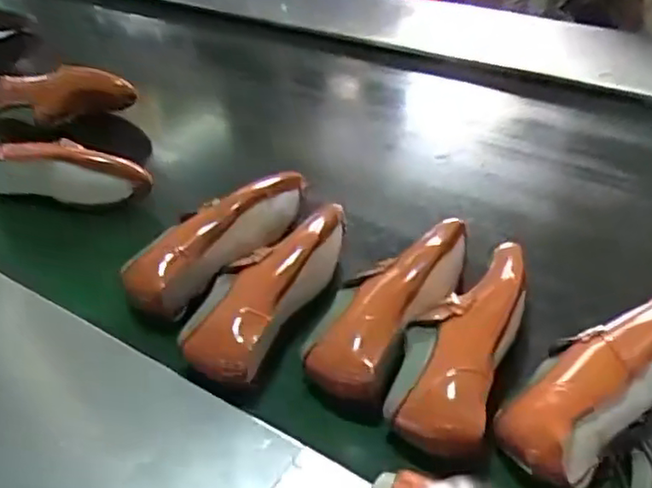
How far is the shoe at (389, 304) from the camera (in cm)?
70.2
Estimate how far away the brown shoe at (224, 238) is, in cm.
80.2
